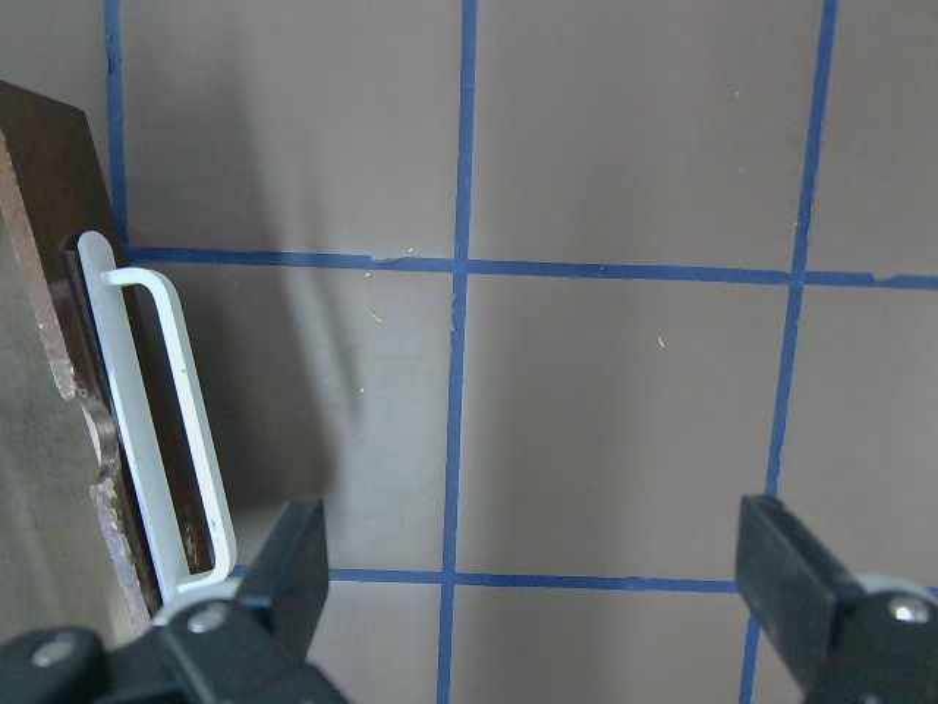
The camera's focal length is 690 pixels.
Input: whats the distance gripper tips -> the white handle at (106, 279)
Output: 29.2 cm.
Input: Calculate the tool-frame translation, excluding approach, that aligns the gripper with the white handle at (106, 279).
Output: Left: 20.9 cm, then up: 3.3 cm.
